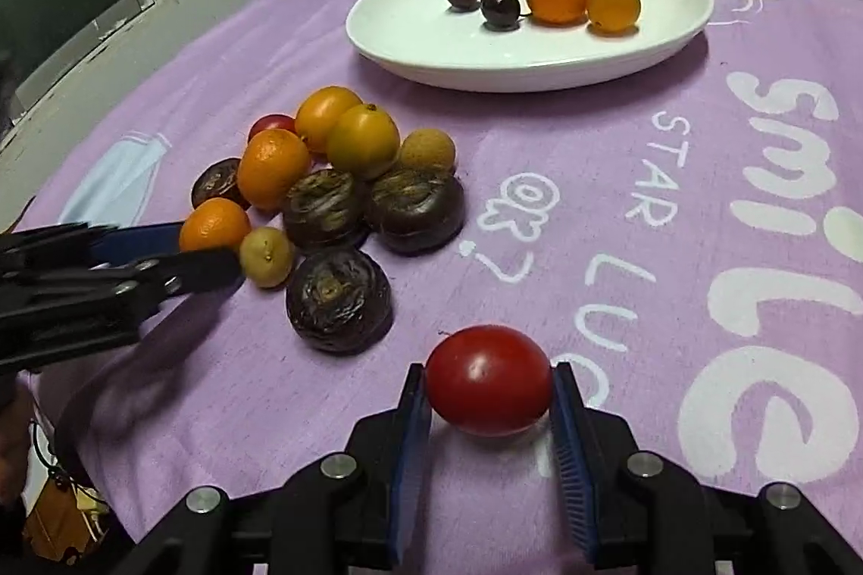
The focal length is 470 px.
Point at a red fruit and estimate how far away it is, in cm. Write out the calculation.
Location: (485, 375)
Edge pixels: (426, 380), (551, 380)
Size in pixels = 551 - 426 = 125 px
Actual size ~ 3.0 cm
Depth = focal length * actual size / size in pixels = 470 * 3.0 / 125 = 11.3 cm
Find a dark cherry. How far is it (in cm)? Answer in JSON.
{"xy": [501, 9], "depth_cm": 28.0}
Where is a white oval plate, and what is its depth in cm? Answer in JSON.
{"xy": [401, 23], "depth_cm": 31.9}
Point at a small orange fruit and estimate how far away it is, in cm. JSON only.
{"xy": [274, 160], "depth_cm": 20.0}
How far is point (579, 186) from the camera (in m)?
0.202
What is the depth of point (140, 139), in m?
0.303
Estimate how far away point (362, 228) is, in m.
0.191
